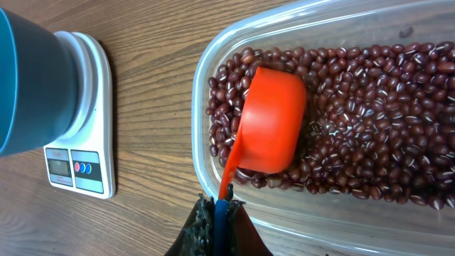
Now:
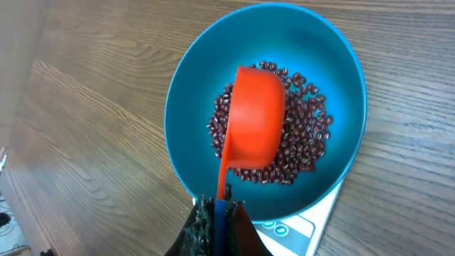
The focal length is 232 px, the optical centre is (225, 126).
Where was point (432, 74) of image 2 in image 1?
[135, 20]
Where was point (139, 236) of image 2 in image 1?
[36, 234]
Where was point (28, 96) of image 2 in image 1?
out of view
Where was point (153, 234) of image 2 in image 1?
[43, 226]
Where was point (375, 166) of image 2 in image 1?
[128, 95]
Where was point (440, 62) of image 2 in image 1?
[136, 11]
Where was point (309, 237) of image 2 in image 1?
[99, 163]
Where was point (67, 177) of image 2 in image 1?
out of view
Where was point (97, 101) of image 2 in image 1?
out of view
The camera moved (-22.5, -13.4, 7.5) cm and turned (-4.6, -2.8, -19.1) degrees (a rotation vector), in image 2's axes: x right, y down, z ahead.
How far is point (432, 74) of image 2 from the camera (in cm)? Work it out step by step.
Match in image 1: (135, 20)
Lens distortion: small
Without the rotation = (135, 20) rotated by (4.6, 2.8, 19.1) degrees = (188, -24)
Disparity in x = 188 - 432 = -244 px
Pixels from centre = 188 - 225 = -37 px
Depth = (focal length * move right - pixels from centre * move ahead) / disparity = (232 * (-22.5) - (-37) * 7.5) / (-244) = (-5220 - (-277.5)) / (-244) = -4942.5 / (-244) = 20.3 cm
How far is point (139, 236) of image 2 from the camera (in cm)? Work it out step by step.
Match in image 1: (36, 234)
Lens distortion: small
Without the rotation = (36, 234) rotated by (4.6, 2.8, 19.1) degrees = (38, 148)
Disparity in x = 38 - 139 = -101 px
Pixels from centre = 38 - 225 = -187 px
Depth = (focal length * move right - pixels from centre * move ahead) / disparity = (232 * (-22.5) - (-187) * 7.5) / (-101) = (-5220 - (-1402.5)) / (-101) = -3817.5 / (-101) = 37.8 cm
